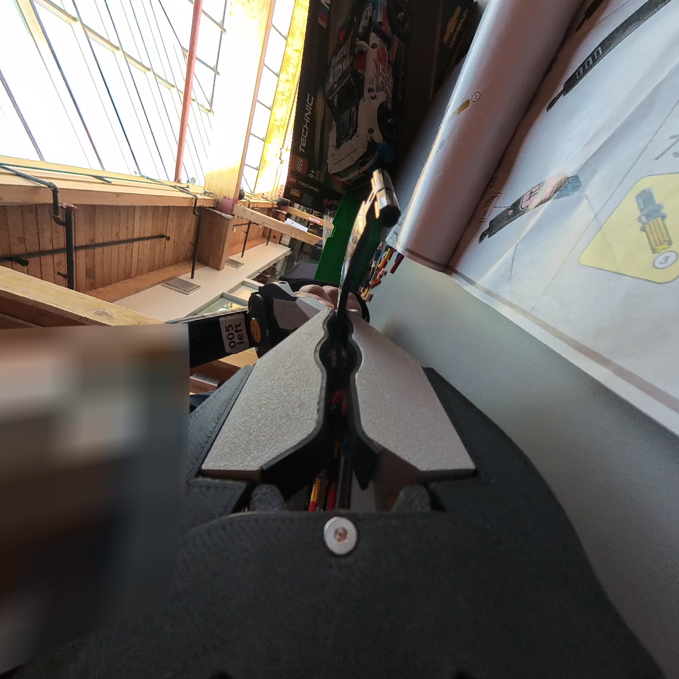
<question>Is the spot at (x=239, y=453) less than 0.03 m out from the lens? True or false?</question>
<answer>False</answer>
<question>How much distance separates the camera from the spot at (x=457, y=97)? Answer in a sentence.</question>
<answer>The image puts the spot at (x=457, y=97) at a depth of 0.170 m.</answer>
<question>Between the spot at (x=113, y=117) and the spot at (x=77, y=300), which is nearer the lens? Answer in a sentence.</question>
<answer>Measured from the camera, the closer of the spot at (x=77, y=300) and the spot at (x=113, y=117) is the spot at (x=77, y=300).</answer>
